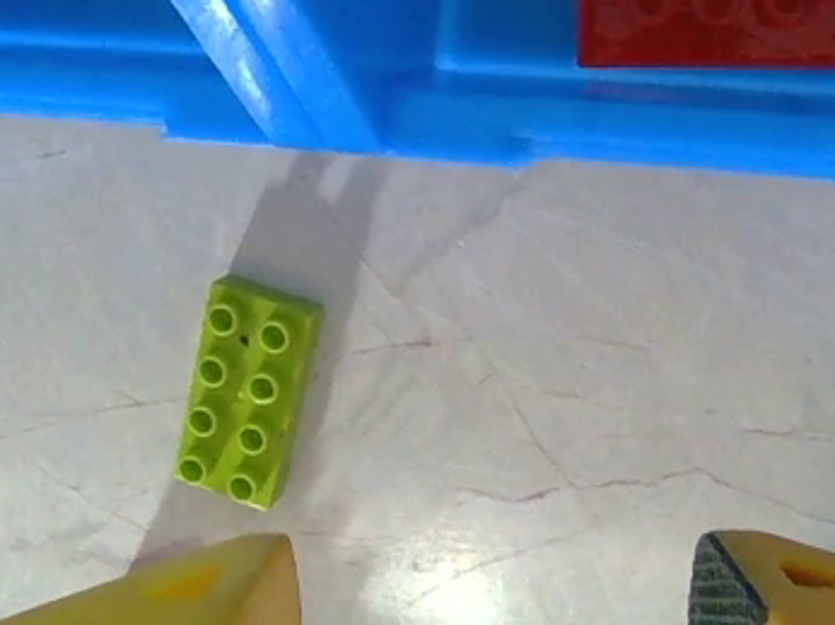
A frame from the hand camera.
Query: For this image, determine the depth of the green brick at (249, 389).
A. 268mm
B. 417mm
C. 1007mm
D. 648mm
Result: A
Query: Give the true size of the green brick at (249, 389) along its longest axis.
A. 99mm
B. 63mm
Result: B
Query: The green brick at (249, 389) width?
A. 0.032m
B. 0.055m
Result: A
